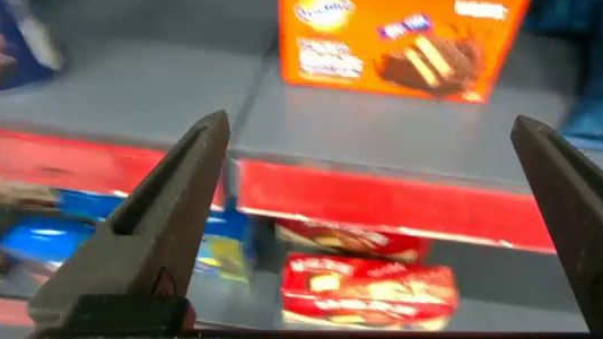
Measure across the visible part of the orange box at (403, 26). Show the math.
Real size: about 18.3 cm
Endpoints: (279, 14), (513, 38)
Size in pixels = sqrt((513 - 279)^2 + (38 - 14)^2) = 235 px
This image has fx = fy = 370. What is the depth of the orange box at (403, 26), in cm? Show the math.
Distance = focal length * real size / size in pixels = 370 * 18.3 / 235 = 28.8 cm
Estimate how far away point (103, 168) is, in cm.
28.1
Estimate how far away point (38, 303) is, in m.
0.061
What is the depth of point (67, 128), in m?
0.275
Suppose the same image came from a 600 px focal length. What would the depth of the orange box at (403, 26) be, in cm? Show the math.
Distance = focal length * real size / size in pixels = 600 * 18.3 / 235 = 46.7 cm
